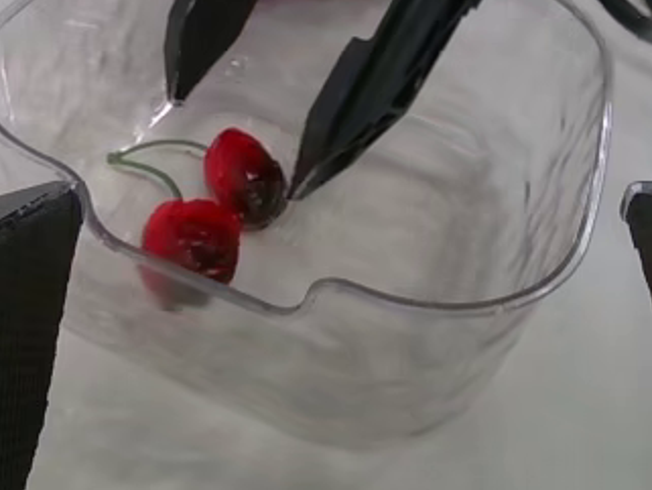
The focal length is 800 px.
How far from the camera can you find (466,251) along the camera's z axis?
0.276m

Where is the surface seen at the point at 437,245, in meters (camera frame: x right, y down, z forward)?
(0.038, 0.000, 0.276)

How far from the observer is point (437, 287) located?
26.2 centimetres

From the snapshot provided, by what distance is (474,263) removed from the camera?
273 millimetres

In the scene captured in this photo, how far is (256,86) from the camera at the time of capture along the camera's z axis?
315mm

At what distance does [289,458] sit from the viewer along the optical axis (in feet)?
0.712

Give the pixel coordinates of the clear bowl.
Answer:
(445, 352)

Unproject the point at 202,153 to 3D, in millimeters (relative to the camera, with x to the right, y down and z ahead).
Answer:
(-44, -32, 285)

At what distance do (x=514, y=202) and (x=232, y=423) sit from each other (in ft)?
0.455

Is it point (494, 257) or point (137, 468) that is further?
point (494, 257)

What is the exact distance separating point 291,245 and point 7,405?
0.189m

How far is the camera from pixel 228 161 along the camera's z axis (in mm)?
256

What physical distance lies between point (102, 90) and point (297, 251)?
0.097m

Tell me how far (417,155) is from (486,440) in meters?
0.114

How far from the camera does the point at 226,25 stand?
0.831ft

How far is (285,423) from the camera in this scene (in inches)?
8.76
